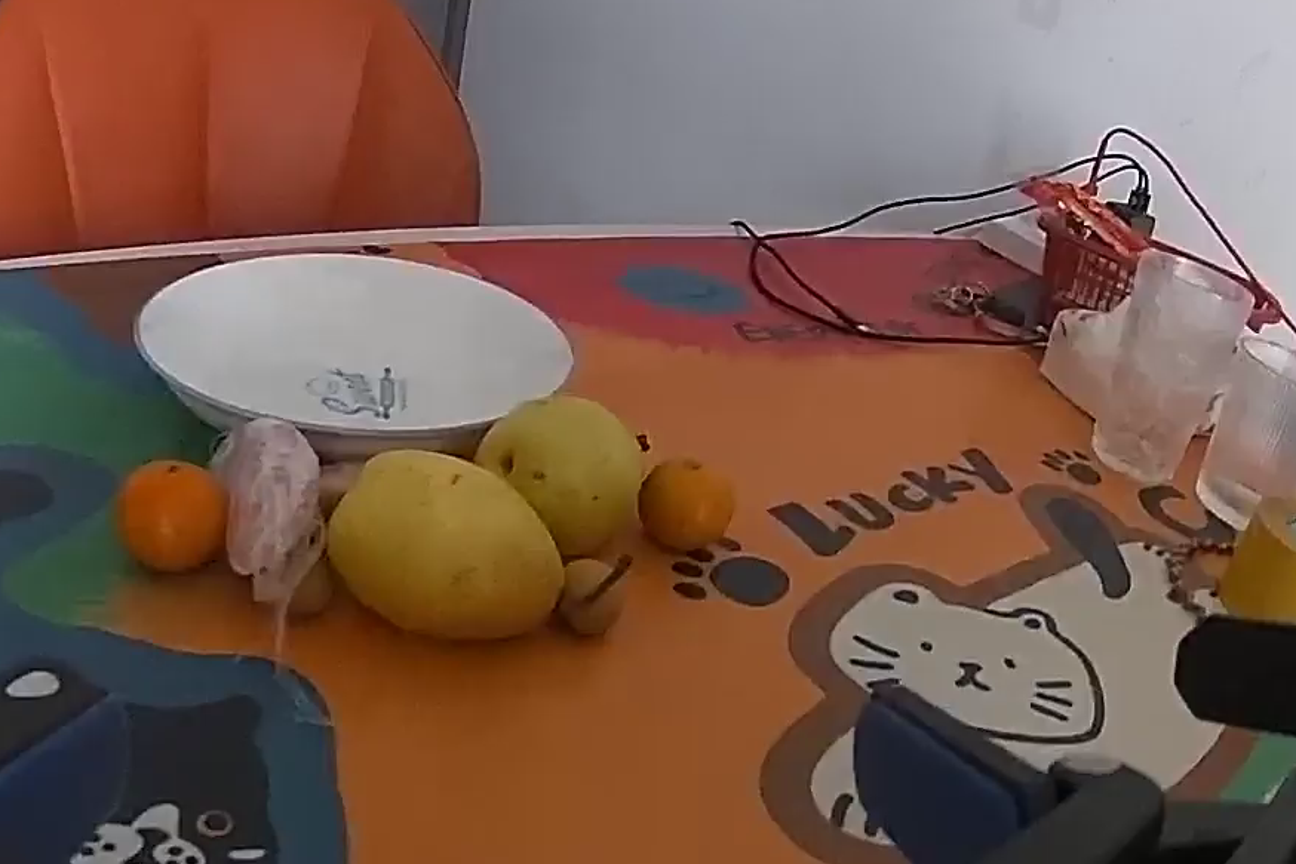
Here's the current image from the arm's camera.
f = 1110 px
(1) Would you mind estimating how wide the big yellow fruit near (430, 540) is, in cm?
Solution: around 7.9 centimeters
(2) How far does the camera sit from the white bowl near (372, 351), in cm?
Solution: around 55.9 centimeters
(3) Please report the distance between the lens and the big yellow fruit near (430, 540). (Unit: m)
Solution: around 0.351 meters
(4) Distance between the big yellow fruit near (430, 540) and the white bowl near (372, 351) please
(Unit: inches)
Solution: around 8.9 inches
